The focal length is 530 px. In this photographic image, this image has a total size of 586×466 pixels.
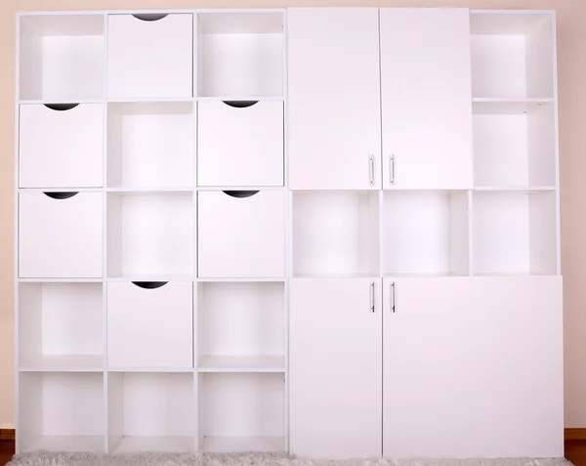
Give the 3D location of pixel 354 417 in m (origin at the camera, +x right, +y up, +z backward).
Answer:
(0.30, -0.90, -2.57)

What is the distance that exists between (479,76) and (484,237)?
902mm

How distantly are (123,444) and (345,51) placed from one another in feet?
7.66

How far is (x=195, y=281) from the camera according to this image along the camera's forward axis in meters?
2.62

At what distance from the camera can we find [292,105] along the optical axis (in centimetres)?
262

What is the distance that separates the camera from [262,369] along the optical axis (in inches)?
103

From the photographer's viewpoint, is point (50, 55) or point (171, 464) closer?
point (171, 464)

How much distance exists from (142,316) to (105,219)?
20.4 inches

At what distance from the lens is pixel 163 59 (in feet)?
8.76

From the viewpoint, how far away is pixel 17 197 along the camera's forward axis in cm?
265

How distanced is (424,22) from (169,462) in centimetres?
248

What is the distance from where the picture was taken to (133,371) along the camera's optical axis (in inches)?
107

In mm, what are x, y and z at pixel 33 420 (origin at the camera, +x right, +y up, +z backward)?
(-1374, -994, -2793)

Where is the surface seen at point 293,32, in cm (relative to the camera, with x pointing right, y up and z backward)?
(0, 100, -262)

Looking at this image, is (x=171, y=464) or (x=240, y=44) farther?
(x=240, y=44)

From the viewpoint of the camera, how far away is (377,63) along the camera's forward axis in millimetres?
2627

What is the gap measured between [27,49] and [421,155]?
6.97ft

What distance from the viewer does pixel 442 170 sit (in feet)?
8.63

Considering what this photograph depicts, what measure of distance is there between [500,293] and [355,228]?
2.68 ft

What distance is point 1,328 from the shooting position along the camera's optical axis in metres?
3.03
